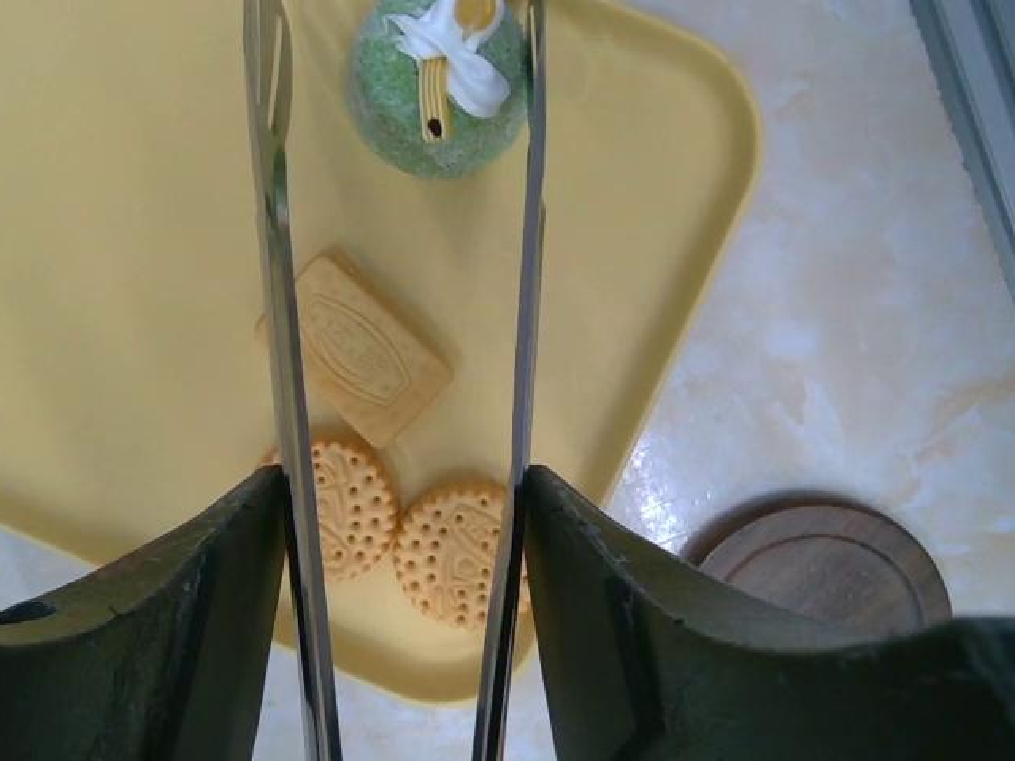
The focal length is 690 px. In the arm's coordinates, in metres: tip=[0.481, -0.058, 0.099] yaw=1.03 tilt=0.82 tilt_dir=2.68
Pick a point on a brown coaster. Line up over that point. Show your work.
Brown coaster: at (822, 555)
Going straight down, the gripper lands at: (426, 436)
Offset right in the image ≈ 0.126 m
Offset up in the image ≈ -0.036 m
Image right, in the arm's axes = (cos(yaw), sin(yaw)) = (cos(1.03), sin(1.03)) = (0.515, 0.857)
Image up, in the arm's axes = (-sin(yaw), cos(yaw)) = (-0.857, 0.515)
Move = offset right · image right + offset up · image up = 0.126 · (0.515, 0.857) + (-0.036) · (-0.857, 0.515) = (0.096, 0.089) m
Target = tip + move = (0.481, -0.058) + (0.096, 0.089) = (0.577, 0.031) m
Length of the move = √(0.096² + 0.089²) = 0.131 m
Lined up to begin with (within 0.02 m)? 0.131 ≥ 0.02, so no
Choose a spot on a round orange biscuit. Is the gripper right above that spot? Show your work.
Round orange biscuit: at (454, 519)
Going straight down, the gripper lands at: (426, 436)
Offset right in the image ≈ 0.009 m
Offset up in the image ≈ -0.025 m
Image right, in the arm's axes = (cos(yaw), sin(yaw)) = (cos(1.03), sin(1.03)) = (0.515, 0.857)
Image up, in the arm's axes = (-sin(yaw), cos(yaw)) = (-0.857, 0.515)
Move = offset right · image right + offset up · image up = 0.009 · (0.515, 0.857) + (-0.025) · (-0.857, 0.515) = (0.026, -0.005) m
Target = tip + move = (0.481, -0.058) + (0.026, -0.005) = (0.507, -0.063) m
Length of the move = √(0.026² + (-0.005)²) = 0.026 m
Lined up (within 0.02 m)? 0.026 ≥ 0.02, so no
